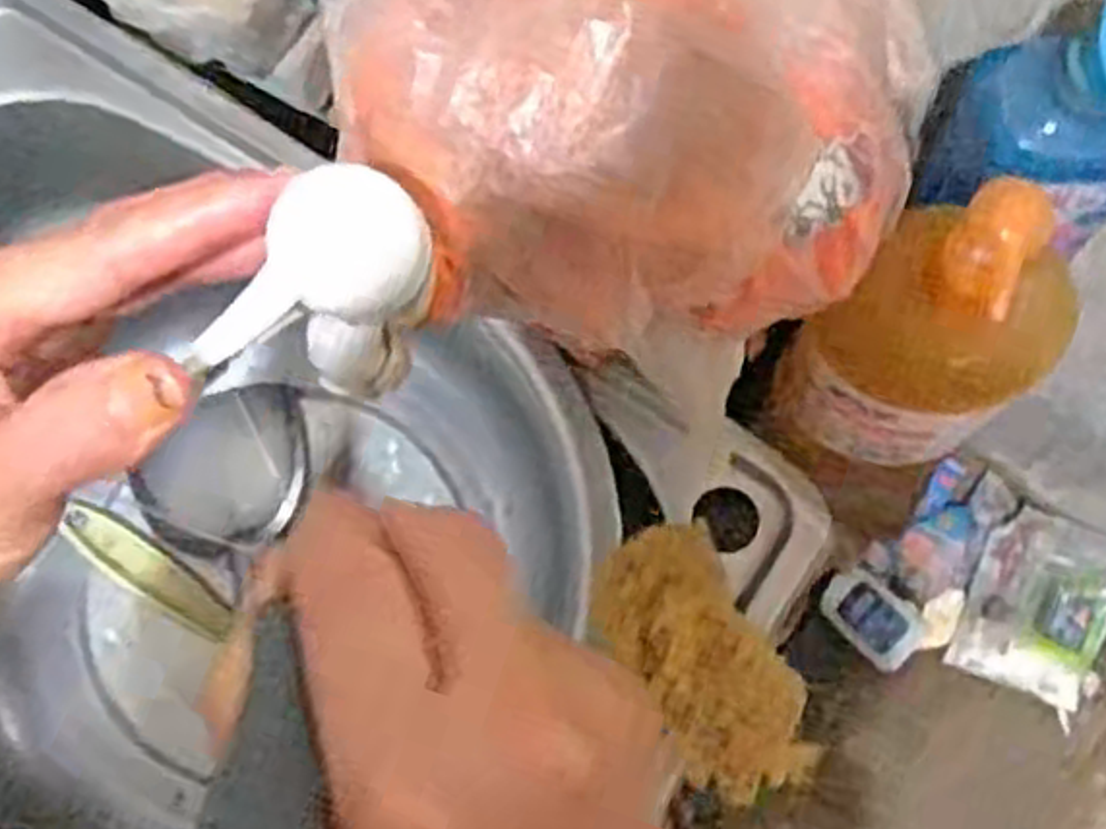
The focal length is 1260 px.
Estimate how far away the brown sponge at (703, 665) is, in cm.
54.8
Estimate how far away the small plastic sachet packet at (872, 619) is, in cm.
123.9
